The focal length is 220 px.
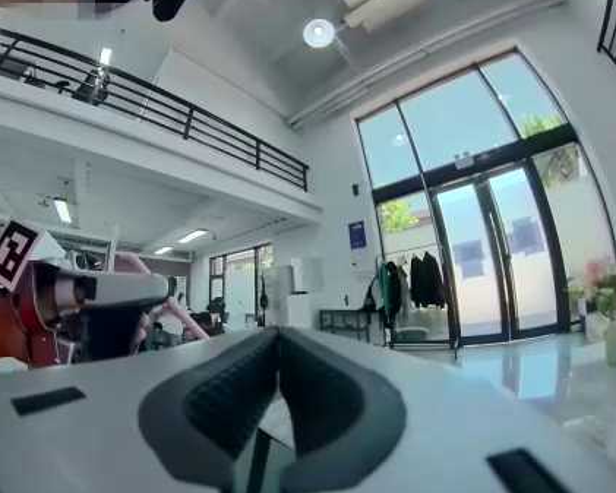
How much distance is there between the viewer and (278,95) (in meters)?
4.17

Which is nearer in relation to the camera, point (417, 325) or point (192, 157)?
point (192, 157)

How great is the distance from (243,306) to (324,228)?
9.464ft

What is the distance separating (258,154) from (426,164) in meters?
2.84

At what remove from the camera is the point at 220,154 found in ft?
9.66

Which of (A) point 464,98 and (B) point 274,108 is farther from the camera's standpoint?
(B) point 274,108

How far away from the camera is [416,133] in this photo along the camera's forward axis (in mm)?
3468

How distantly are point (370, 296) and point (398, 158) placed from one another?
2400 mm

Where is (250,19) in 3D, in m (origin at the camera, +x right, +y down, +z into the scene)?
(-0.960, -4.200, 2.749)

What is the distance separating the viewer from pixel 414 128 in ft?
11.43

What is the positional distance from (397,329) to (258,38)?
5937mm

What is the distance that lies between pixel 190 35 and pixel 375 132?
413.7 centimetres

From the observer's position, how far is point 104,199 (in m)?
2.73

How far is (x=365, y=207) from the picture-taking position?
3639 mm

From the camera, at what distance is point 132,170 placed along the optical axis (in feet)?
6.39

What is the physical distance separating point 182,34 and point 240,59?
50.76 inches

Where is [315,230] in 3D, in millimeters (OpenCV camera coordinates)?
(142, -302, 4199)

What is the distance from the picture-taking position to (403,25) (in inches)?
114.53

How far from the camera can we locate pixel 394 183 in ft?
11.76

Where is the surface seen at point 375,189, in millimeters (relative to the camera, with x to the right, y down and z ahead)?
(1208, -988, 3779)

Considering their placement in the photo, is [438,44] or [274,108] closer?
[438,44]
